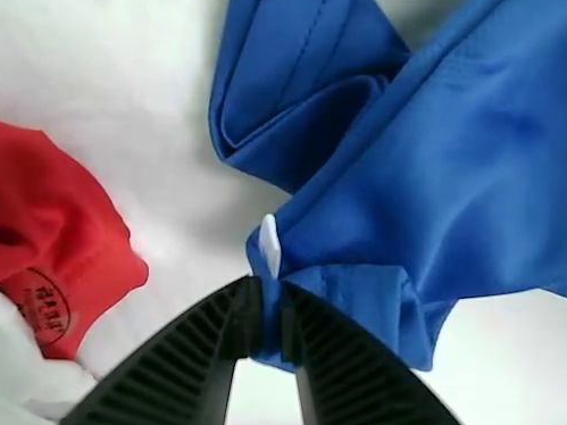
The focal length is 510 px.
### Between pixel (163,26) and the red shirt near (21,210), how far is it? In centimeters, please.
6.0 centimeters.

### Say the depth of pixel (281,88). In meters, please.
0.137 meters.

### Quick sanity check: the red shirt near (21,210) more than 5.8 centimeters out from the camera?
Yes.

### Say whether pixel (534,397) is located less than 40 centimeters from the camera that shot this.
Yes.

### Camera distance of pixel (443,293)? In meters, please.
0.161 meters.

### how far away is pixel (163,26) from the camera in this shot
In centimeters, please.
13.0 centimeters.

